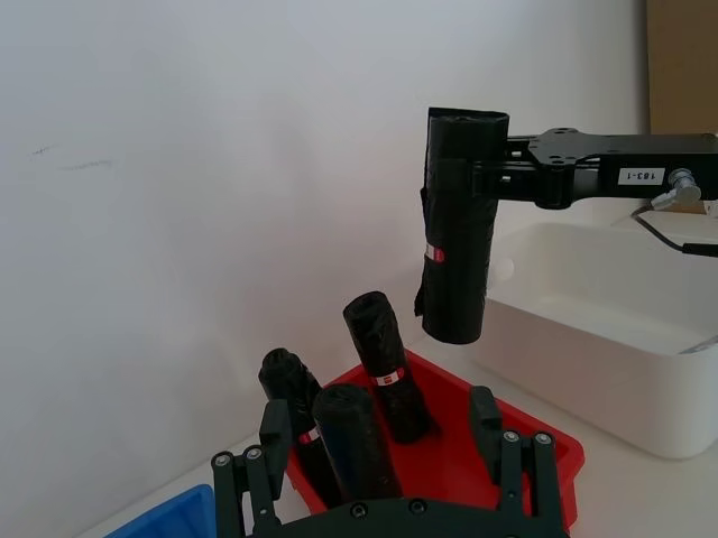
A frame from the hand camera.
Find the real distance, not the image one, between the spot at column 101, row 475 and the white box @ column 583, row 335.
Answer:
Around 49.8 centimeters, point to point.
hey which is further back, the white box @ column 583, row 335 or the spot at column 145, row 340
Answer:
Probably the spot at column 145, row 340.
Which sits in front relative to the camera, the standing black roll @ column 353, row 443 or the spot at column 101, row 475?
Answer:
Looks like the standing black roll @ column 353, row 443.
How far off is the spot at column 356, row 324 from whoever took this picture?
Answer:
Somewhere near 39.4 centimeters.
